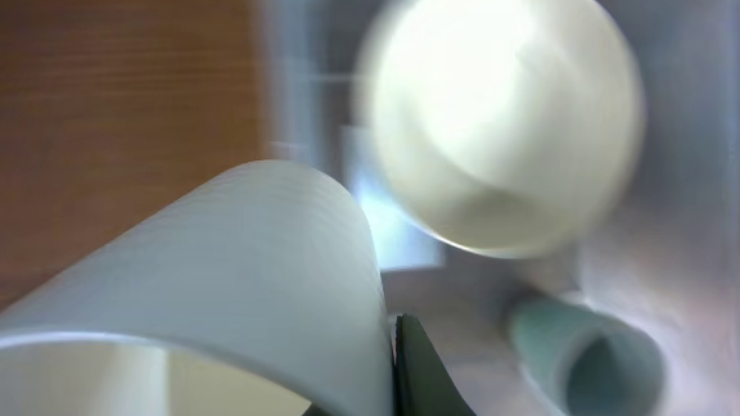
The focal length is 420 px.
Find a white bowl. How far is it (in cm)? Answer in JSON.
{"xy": [499, 96], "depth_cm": 34.2}
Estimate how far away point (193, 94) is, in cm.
34.1
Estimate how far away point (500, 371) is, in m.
0.381
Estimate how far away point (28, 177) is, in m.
0.326
